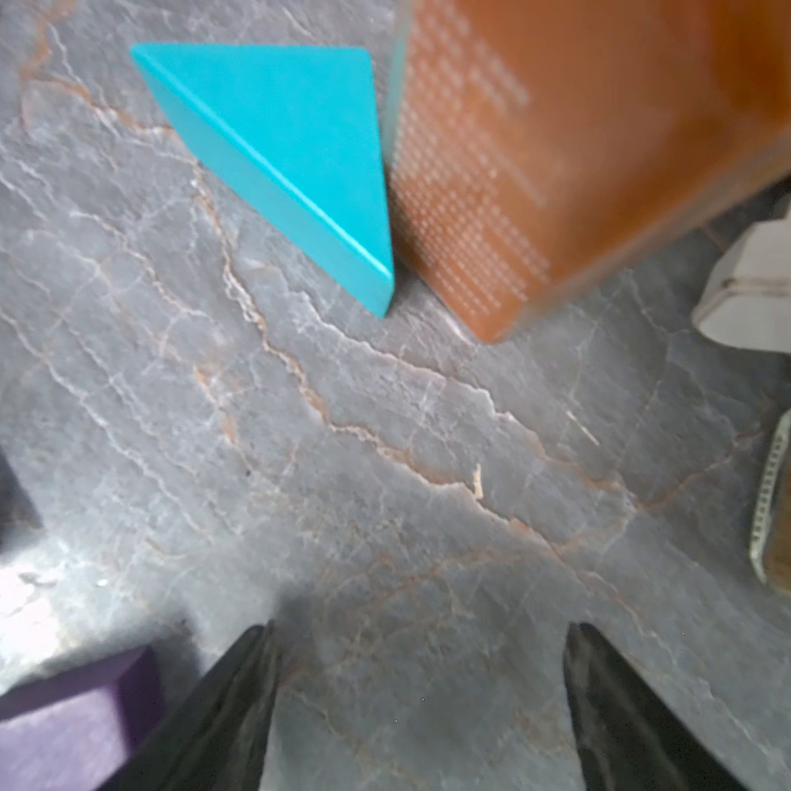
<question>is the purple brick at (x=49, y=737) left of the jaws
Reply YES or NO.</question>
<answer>YES.</answer>
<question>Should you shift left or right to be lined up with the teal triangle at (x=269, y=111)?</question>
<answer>Left.</answer>
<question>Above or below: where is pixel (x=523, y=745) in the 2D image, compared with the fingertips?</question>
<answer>Below.</answer>
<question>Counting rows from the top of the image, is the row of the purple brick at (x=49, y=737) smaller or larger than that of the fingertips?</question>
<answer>Larger.</answer>
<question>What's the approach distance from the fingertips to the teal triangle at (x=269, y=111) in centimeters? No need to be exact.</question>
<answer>3 cm.</answer>
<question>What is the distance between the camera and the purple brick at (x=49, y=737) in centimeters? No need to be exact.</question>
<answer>8 cm.</answer>
